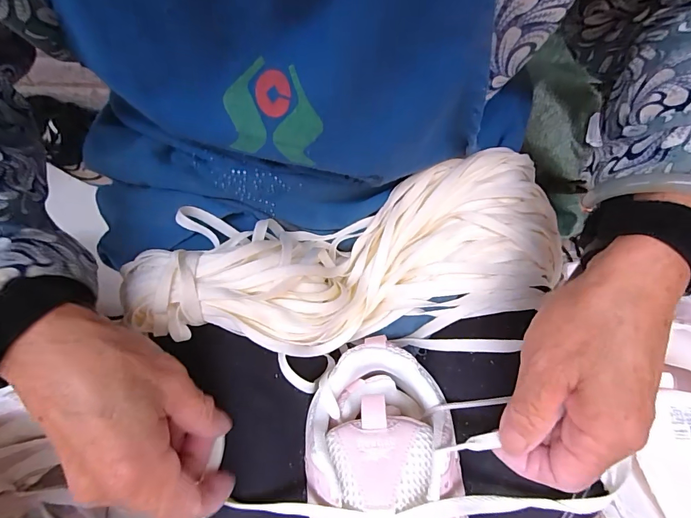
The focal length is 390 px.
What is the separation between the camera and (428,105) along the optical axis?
216 millimetres

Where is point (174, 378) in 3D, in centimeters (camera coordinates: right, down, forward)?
(-9.1, 6.4, 20.8)

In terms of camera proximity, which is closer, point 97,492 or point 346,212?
point 97,492

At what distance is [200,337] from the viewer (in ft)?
0.863

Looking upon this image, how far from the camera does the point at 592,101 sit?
1.510 feet

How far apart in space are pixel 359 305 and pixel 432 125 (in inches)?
5.50

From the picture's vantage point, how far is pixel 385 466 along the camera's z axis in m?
0.225

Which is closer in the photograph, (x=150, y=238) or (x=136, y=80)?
(x=136, y=80)

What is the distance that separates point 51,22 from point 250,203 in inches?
6.02

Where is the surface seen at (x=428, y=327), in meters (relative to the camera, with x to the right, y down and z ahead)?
(0.064, 0.052, 0.297)

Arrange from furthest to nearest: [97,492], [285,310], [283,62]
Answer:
1. [285,310]
2. [283,62]
3. [97,492]

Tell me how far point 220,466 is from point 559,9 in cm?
31.8

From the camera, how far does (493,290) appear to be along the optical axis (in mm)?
278

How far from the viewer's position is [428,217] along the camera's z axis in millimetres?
296

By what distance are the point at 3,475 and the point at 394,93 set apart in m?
0.437

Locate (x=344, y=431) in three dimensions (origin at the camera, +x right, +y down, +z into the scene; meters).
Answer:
(0.000, 0.107, 0.241)

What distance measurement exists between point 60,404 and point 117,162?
0.213m

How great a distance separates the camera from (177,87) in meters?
0.236

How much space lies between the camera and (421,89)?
0.207m

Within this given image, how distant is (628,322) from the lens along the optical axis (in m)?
0.171

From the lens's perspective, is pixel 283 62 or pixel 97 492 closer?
pixel 97 492

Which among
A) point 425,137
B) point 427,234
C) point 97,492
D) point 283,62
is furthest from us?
point 427,234

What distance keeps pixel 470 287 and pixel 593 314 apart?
10.5cm
